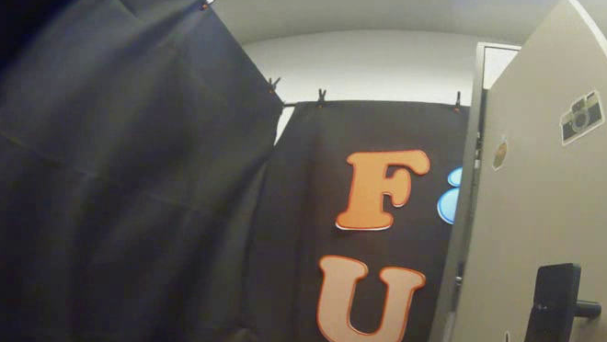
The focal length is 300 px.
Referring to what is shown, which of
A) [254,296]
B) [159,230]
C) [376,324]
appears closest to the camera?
[159,230]

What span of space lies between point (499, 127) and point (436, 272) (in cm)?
54.5

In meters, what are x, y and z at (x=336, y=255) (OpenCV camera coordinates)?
(0.090, 0.275, 0.818)

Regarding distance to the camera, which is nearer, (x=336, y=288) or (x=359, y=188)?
(x=336, y=288)

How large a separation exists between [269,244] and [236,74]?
60.4 centimetres

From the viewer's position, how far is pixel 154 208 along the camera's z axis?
56.4 cm

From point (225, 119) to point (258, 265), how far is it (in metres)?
0.49

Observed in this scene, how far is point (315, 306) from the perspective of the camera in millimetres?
767

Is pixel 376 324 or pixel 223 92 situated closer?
pixel 376 324

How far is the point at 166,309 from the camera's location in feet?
1.71

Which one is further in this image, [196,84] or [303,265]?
[303,265]

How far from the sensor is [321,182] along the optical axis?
97.3 centimetres

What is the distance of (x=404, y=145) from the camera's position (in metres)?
0.93

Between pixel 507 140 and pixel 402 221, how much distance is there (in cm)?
56.7

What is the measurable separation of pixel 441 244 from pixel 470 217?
485 mm

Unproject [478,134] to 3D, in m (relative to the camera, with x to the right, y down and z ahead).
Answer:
(0.224, -0.066, 0.340)

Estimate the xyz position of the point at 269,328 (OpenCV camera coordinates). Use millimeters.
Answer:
(-132, 506, 756)

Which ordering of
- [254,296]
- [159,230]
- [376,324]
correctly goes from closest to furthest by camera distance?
[159,230] → [376,324] → [254,296]

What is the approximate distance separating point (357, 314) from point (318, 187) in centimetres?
47.1

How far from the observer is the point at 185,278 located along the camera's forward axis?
601 mm

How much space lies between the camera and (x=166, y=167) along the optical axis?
0.61 metres

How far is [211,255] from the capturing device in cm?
70.2

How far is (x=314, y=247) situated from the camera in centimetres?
86.0
